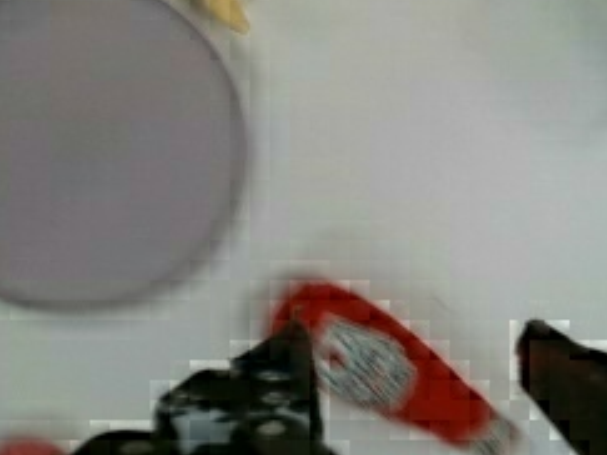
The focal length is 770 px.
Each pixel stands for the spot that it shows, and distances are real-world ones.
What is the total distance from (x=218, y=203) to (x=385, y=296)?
147 mm

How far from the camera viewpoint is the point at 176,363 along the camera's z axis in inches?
23.30

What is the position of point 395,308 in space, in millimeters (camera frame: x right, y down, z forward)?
(72, 62, 598)

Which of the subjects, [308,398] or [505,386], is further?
[505,386]

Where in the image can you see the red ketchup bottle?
[393,376]

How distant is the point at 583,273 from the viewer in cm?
60.5

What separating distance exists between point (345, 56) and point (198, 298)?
0.218 m

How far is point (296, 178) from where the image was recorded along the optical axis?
594mm

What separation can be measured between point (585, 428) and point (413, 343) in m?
0.444

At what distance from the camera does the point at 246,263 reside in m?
0.593

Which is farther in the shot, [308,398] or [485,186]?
[485,186]

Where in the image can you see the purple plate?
(73, 138)

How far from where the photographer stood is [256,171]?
59.3cm

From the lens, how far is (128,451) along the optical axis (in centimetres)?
10.0

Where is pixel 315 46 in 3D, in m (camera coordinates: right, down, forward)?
(0.010, -0.139, 0.593)

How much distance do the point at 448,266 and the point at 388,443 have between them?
0.471 feet

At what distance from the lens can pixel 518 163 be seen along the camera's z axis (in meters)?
0.602

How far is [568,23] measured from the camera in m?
0.602
